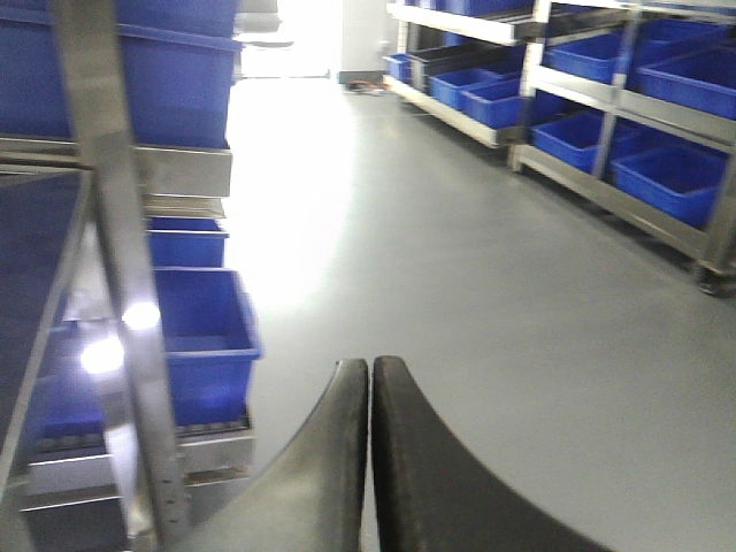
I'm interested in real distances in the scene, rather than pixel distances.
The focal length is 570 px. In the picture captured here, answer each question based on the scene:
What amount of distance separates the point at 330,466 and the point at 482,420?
1.48 m

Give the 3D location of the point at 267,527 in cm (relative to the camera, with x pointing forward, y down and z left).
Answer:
(6.1, 2.9, 1.1)

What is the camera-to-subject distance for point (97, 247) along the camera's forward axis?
746mm

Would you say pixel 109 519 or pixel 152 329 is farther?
pixel 109 519

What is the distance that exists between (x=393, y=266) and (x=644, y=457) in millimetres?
1133

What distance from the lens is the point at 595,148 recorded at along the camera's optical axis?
105.46 inches

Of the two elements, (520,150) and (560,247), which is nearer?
(560,247)

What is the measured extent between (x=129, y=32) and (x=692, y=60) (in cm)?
238.3

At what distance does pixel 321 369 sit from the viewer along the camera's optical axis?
167.4 centimetres

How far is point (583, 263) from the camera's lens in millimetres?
2280

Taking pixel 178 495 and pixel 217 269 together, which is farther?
pixel 217 269

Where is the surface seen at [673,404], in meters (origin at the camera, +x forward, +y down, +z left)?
(1.546, 0.395, -0.818)

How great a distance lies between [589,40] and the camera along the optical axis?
9.394 feet

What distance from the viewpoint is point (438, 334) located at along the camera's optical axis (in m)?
1.83

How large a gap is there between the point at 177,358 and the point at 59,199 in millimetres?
434

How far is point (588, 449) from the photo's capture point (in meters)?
1.40

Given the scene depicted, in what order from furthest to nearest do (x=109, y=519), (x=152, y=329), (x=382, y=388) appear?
(x=109, y=519) → (x=152, y=329) → (x=382, y=388)

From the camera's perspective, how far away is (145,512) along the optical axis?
1.00 meters

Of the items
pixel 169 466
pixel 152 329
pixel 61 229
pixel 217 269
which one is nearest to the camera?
pixel 61 229

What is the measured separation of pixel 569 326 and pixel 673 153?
1.16m

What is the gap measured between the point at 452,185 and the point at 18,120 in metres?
2.51

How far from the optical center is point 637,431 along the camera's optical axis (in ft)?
4.76

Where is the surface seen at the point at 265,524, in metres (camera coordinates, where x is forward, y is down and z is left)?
(0.062, 0.029, 0.011)
